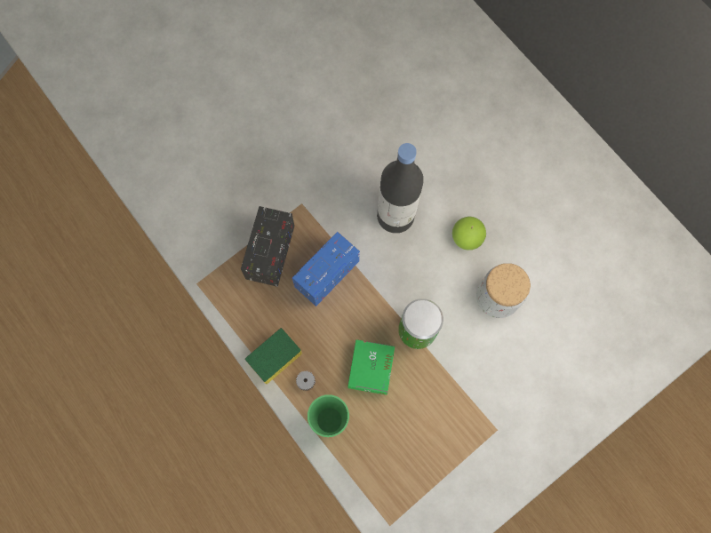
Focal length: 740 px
Please identify which of the sponge located at 274,355 and point 142,410 is nearest the camera.
sponge located at 274,355
What is the distance between the camera and the gear located at 304,377 (feet)? Just the number.
4.5
Which of point 29,148 or the box located at 267,246 is the shorter distance from the camera?
box located at 267,246
Please verify whether the lens is less than 3 feet from point 489,471. Return a boolean.
False
What is the direct line distance between point 427,329 and the box located at 267,246 (feet)? Just the number.
1.1
How far is the sponge located at 274,355 from the gear located at 304,377 (feet)? Just the number.
0.2
